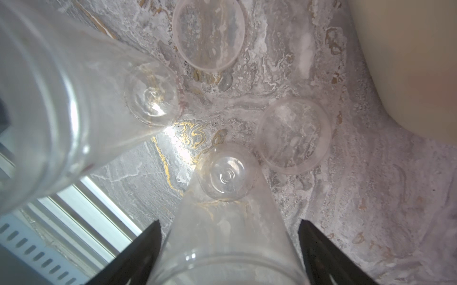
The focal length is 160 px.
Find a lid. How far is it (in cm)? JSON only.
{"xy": [294, 131], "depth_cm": 15.2}
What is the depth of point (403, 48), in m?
0.10
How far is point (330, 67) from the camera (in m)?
0.14
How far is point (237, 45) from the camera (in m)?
0.13
